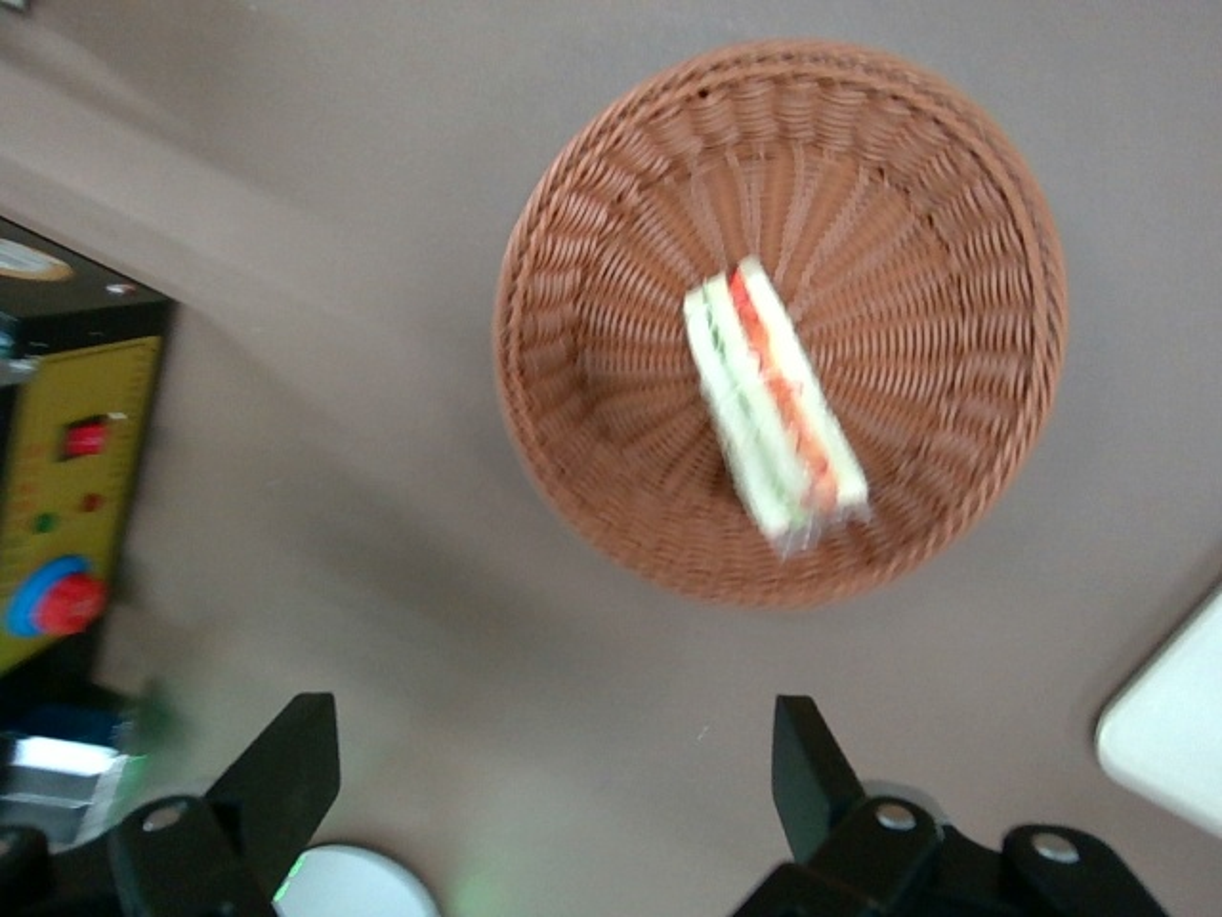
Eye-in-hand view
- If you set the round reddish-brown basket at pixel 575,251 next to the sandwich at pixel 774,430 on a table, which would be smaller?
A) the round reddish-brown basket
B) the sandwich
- B
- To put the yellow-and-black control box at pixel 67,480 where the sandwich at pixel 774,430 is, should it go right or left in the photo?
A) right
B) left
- A
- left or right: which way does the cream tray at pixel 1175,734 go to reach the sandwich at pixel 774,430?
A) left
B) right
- A
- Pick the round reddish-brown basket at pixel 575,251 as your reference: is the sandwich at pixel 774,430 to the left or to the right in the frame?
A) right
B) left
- A
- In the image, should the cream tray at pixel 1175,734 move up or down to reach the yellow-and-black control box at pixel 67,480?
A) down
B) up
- B
